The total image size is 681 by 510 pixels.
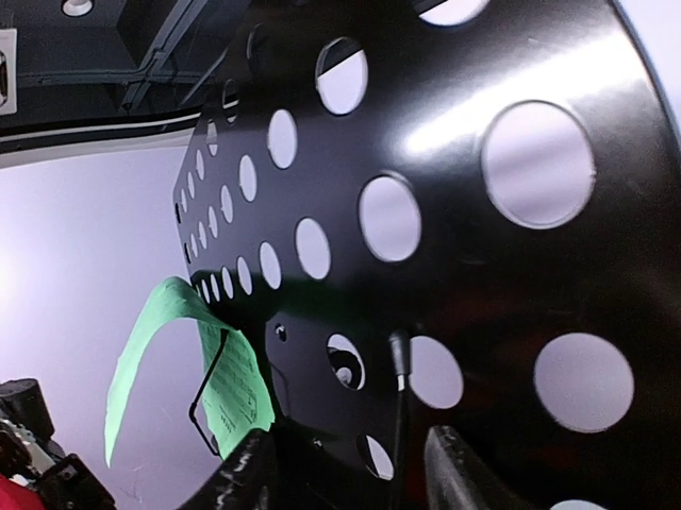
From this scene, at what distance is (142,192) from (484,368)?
0.86 metres

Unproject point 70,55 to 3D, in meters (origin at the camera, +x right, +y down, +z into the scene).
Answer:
(-2.091, -1.498, 1.913)

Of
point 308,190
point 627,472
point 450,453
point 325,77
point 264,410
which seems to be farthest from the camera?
point 264,410

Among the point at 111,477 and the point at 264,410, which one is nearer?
the point at 264,410

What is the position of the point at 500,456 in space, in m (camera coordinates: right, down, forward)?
(0.037, 0.049, 0.072)

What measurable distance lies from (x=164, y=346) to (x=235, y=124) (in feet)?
2.43

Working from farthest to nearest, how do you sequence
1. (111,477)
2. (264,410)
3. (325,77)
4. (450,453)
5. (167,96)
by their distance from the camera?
(167,96) > (111,477) > (264,410) > (325,77) > (450,453)

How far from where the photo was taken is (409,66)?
2.86 inches

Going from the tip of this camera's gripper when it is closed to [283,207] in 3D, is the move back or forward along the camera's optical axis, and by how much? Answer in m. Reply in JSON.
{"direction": "forward", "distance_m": 0.047}

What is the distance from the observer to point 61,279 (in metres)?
0.59

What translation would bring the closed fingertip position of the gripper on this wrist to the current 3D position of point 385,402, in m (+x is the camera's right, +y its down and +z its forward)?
(0.011, -0.007, 0.017)

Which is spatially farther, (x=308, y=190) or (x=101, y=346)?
(x=101, y=346)

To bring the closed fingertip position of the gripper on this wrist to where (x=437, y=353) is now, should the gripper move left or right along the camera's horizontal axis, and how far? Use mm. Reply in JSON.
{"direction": "right", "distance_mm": 21}

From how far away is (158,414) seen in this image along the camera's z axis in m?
0.70

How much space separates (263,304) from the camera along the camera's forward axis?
183 mm

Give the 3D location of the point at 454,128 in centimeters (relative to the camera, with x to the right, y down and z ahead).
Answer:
(2.2, -2.5, 6.7)

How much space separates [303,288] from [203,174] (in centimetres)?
13.9

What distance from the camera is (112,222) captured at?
69.3cm

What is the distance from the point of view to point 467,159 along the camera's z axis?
0.07 m

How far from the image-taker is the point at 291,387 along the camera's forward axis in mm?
177

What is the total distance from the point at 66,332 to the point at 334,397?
2.427 ft

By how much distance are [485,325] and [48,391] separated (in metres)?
0.84

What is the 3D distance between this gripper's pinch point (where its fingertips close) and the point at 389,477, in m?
0.04

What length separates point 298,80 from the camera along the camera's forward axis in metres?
0.11

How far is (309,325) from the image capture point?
0.473ft

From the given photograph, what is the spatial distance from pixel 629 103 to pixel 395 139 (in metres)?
0.05

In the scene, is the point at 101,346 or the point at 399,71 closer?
the point at 399,71
